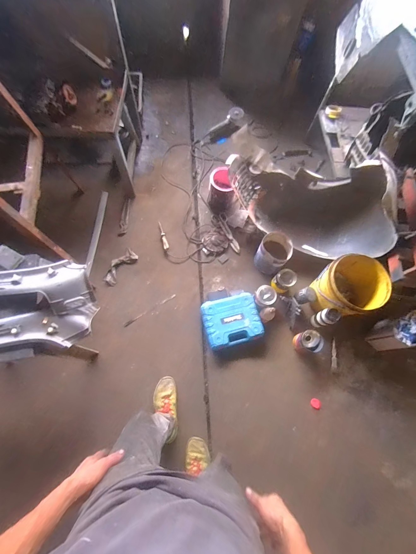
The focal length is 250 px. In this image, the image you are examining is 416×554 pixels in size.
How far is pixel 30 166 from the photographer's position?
1065 millimetres

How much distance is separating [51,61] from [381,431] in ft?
7.68

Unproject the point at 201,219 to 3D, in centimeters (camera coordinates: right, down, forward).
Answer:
(-3.7, -34.5, 150.9)

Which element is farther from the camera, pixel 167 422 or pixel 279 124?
pixel 279 124

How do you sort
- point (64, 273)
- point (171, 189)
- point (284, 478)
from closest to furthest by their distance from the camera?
point (64, 273), point (284, 478), point (171, 189)

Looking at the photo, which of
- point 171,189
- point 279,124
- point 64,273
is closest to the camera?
point 64,273

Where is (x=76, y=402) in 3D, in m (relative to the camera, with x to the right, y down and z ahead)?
(-0.632, 0.603, 1.215)

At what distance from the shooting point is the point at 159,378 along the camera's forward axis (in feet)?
4.15

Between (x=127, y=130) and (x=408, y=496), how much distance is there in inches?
90.05

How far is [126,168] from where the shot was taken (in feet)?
4.70

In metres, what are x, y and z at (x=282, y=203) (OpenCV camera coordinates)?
(0.442, -0.438, 1.500)

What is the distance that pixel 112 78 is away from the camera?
4.228ft

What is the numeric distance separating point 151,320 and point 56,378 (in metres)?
0.52

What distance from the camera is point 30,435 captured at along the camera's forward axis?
3.924 feet

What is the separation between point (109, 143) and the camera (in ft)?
4.62

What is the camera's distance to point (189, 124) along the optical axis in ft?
5.70

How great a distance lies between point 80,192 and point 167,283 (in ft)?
2.48

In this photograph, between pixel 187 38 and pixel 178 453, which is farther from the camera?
pixel 187 38

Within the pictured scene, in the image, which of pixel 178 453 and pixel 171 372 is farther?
pixel 171 372

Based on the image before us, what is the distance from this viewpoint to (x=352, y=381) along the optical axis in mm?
1261

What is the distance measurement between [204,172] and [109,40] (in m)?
0.75

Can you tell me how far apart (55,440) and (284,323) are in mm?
1237

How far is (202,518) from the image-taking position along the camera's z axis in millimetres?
369
